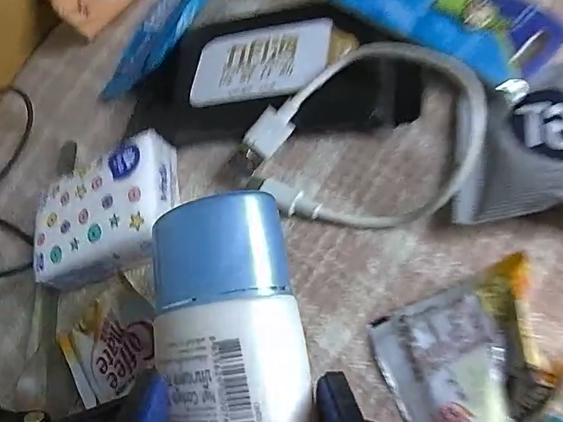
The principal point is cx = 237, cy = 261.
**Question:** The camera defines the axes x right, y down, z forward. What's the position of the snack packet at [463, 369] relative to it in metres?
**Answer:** (0.068, 0.033, 0.131)

